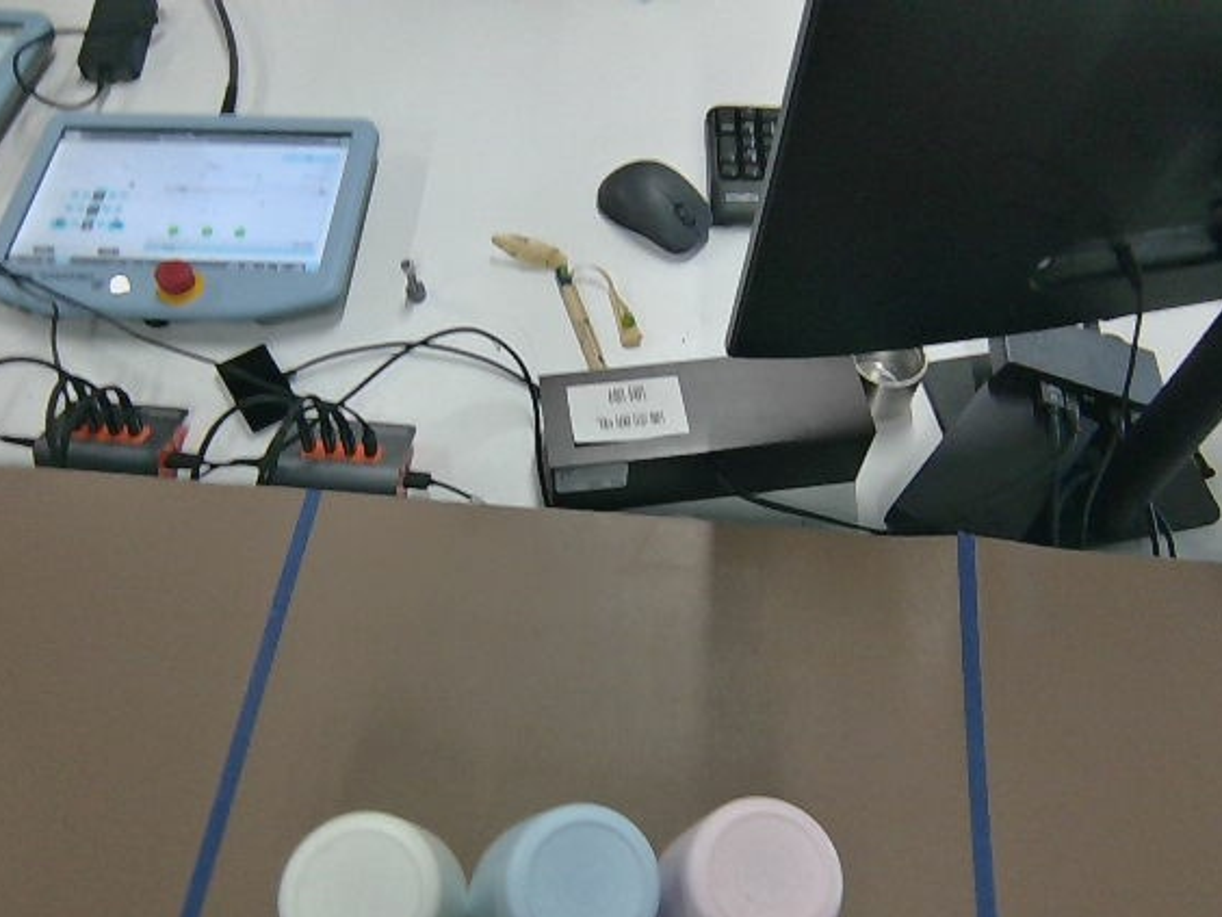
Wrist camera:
Is the monitor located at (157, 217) closer to the image's left edge than to its right edge?
yes

From the camera's view, would pushing the monitor on its left side make it slide toward the mouse?
yes

If someone claimed the mouse is larger than the monitor, would they be in error?
yes

If a gripper can open just wide enough to grasp the monitor, can it open wide enough to grasp the mouse?
yes

